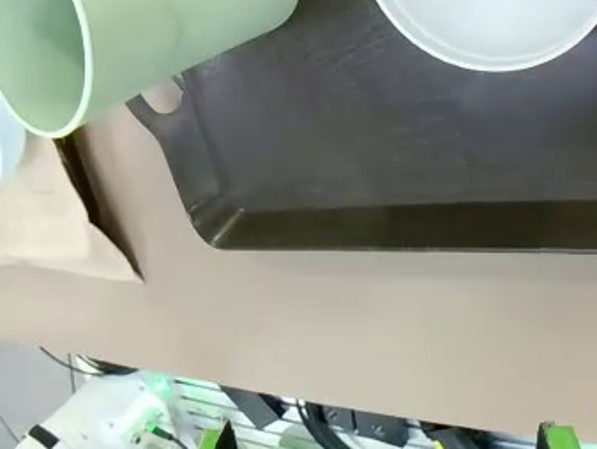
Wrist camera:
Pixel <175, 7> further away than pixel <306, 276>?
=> Nope.
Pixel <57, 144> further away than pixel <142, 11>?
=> Yep.
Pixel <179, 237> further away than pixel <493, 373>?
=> Yep.
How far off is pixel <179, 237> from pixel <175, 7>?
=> About 28.3 cm.
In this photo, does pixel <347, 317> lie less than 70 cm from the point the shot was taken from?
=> Yep.
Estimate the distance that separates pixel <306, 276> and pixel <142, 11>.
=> About 25.6 cm.
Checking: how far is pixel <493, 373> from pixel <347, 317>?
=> About 11.3 cm.
